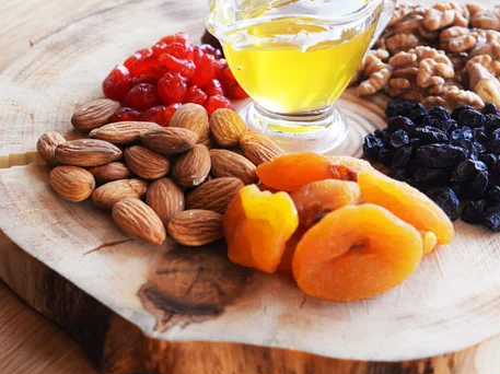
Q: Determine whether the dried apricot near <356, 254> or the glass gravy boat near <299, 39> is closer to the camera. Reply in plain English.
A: Of the two, the dried apricot near <356, 254> and the glass gravy boat near <299, 39>, the one nearest the camera is the dried apricot.
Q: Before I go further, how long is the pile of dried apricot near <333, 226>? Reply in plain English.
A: Measured end to end, the pile of dried apricot near <333, 226> is approximately 3.4 inches.
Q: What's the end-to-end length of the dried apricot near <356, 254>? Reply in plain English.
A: The maximum extent of the dried apricot near <356, 254> is roughly 1.9 inches.
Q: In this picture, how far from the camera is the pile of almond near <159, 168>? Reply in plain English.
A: In camera coordinates, the pile of almond near <159, 168> has a depth of 20.8 inches.
